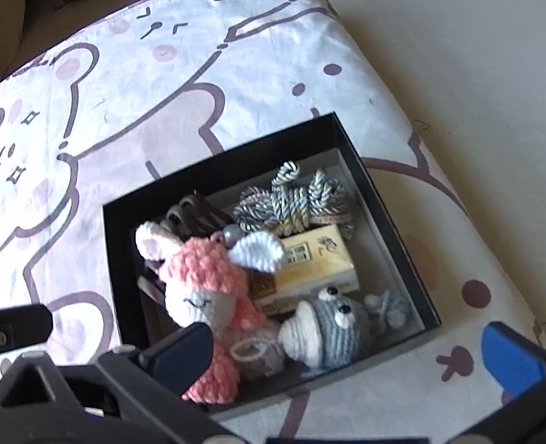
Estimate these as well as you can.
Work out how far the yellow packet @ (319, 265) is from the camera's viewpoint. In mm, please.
About 274 millimeters.

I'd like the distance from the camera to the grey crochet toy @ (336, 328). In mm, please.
It's roughly 246 millimeters from the lens.

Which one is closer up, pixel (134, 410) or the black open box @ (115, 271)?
The nearer one is pixel (134, 410).

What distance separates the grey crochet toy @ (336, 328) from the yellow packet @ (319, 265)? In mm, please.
About 46 millimeters.

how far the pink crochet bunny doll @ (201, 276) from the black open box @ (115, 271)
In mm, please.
~83 millimeters

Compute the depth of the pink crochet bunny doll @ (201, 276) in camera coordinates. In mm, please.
About 246 millimeters.

